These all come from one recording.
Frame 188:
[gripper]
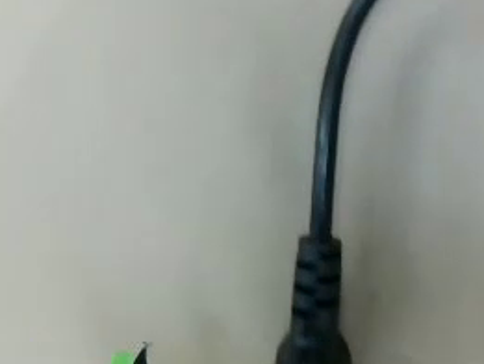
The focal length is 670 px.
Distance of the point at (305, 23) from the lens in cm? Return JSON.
{"result_cm": 21.6}

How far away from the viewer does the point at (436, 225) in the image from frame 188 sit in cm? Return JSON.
{"result_cm": 20.6}

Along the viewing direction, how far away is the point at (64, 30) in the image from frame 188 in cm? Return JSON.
{"result_cm": 23.2}

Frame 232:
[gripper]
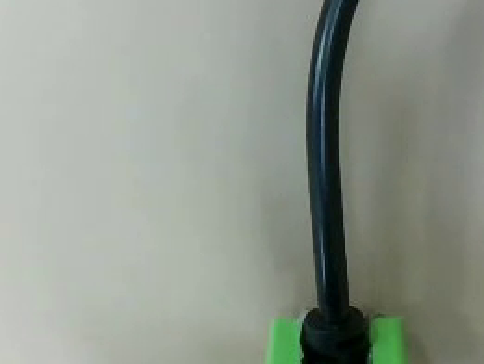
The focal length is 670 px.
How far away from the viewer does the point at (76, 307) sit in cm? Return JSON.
{"result_cm": 17.9}

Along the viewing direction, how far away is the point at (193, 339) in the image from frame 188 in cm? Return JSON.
{"result_cm": 21.9}

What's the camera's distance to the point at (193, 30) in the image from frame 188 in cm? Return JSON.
{"result_cm": 22.3}

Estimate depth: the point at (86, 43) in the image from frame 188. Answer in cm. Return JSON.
{"result_cm": 23.0}

